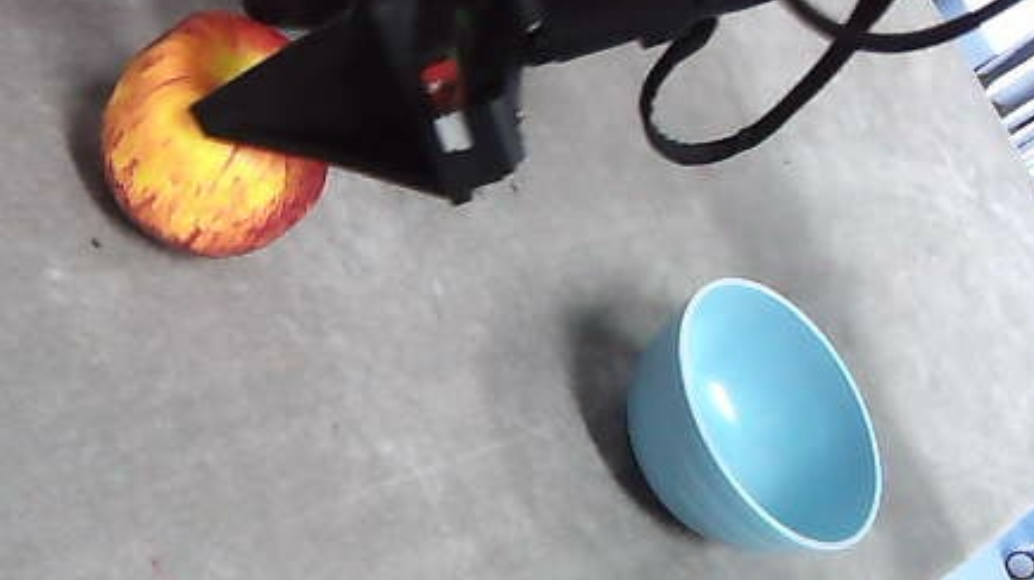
estimated depth of the blue bowl near [757, 417]: 50.8 cm
grip width for the blue bowl near [757, 417]: 11.5 cm
